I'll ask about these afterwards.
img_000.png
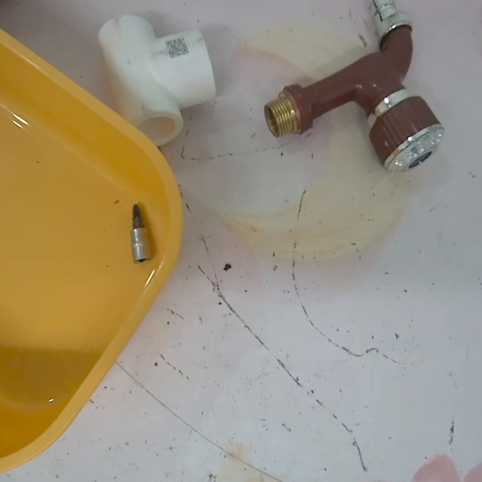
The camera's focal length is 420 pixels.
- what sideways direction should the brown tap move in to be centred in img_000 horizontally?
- left
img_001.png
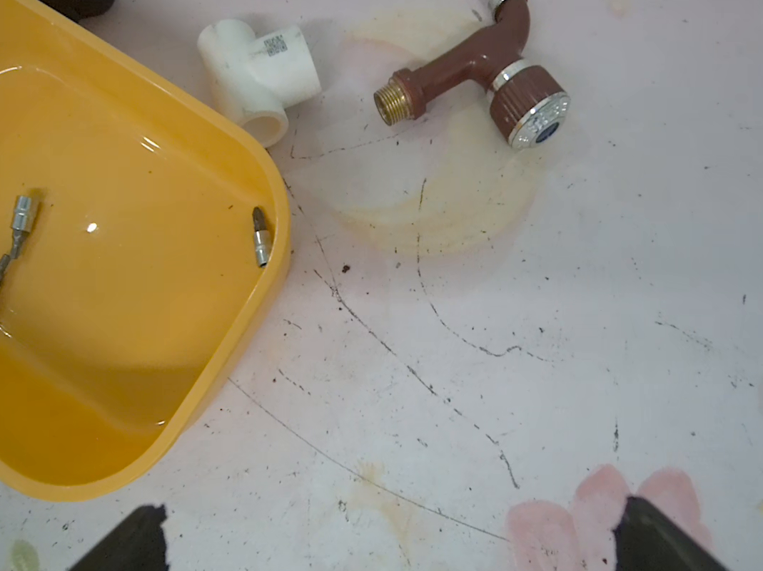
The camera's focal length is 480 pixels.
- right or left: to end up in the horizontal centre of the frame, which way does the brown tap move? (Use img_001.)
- left
